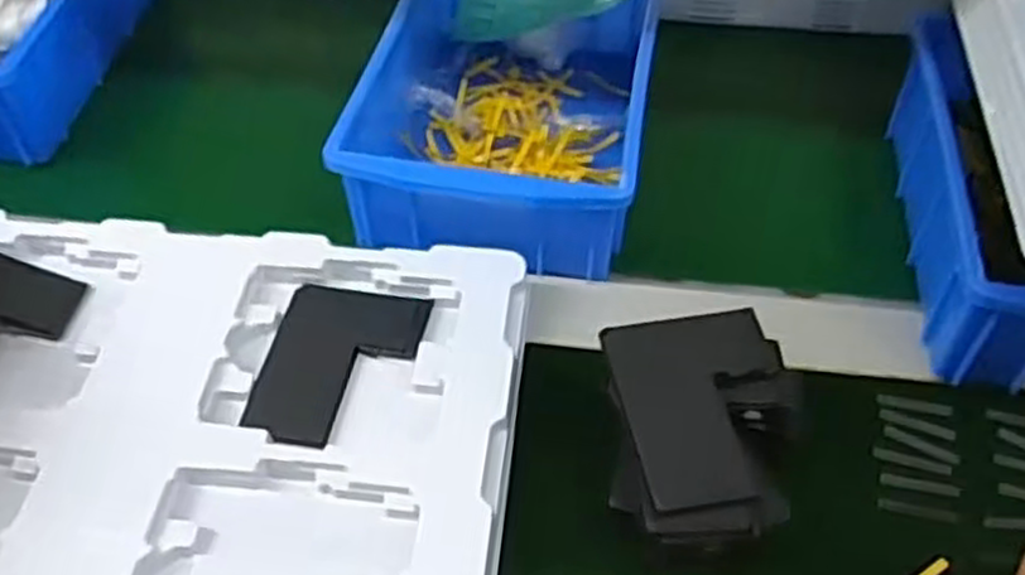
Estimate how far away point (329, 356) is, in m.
0.376
